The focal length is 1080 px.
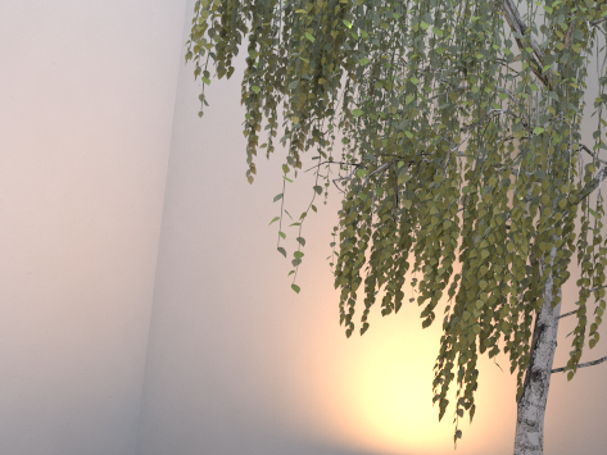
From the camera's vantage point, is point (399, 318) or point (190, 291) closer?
point (399, 318)

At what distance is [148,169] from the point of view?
5.36 m

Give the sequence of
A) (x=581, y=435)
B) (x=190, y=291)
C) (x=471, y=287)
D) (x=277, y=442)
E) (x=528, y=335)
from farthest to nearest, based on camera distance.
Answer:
(x=190, y=291) → (x=277, y=442) → (x=581, y=435) → (x=528, y=335) → (x=471, y=287)

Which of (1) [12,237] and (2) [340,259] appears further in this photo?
(1) [12,237]

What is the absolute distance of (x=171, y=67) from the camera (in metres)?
5.43

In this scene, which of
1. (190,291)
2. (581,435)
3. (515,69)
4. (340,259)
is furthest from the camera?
(190,291)

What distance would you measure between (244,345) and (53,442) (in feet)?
2.94

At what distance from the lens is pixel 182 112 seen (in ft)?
17.8

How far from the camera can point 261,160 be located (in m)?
5.07

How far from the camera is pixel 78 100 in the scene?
506cm

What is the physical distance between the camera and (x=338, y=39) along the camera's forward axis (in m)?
2.84

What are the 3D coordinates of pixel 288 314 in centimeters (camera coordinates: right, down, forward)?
(-6, 39, 488)

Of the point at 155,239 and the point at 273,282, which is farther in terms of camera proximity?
the point at 155,239

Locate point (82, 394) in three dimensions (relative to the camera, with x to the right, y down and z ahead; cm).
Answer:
(-94, 75, 514)

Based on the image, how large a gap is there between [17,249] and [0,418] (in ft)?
2.30

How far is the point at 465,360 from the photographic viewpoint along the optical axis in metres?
2.50

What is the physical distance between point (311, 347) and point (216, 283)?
0.63 m

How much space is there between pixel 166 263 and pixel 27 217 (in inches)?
28.2

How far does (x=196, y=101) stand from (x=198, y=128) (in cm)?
13

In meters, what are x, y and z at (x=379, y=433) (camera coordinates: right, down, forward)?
(0.32, 0.86, 4.50)

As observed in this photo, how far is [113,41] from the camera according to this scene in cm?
517

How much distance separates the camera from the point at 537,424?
3430 millimetres

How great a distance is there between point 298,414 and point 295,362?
23 centimetres
